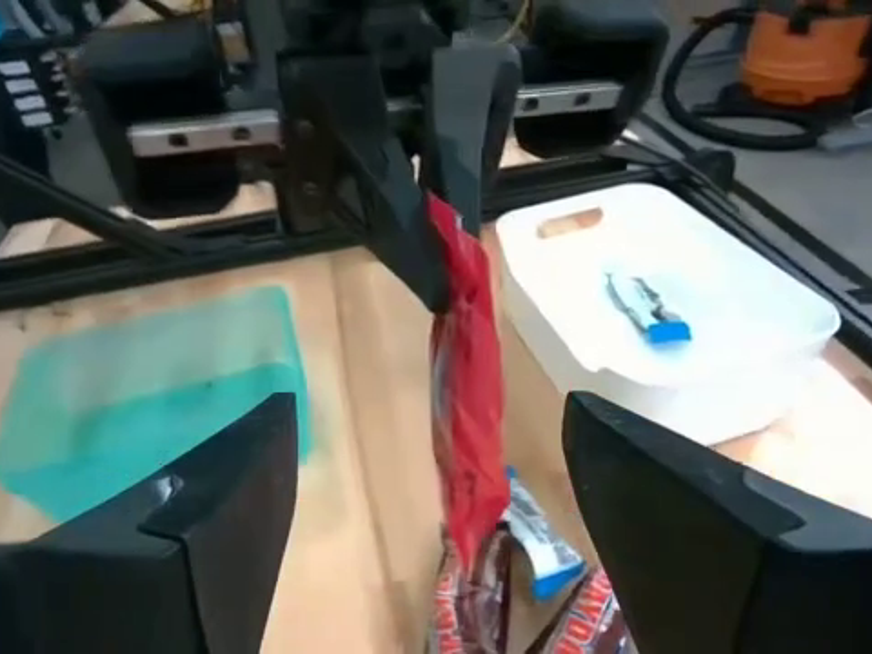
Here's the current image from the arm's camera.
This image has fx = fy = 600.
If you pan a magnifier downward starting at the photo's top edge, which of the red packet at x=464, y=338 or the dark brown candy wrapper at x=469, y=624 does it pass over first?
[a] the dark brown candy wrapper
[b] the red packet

[b]

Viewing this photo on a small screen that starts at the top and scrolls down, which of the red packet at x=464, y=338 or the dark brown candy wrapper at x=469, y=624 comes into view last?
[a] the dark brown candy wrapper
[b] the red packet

[a]

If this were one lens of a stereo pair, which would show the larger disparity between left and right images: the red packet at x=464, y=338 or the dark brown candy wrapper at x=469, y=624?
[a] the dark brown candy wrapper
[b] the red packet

[b]

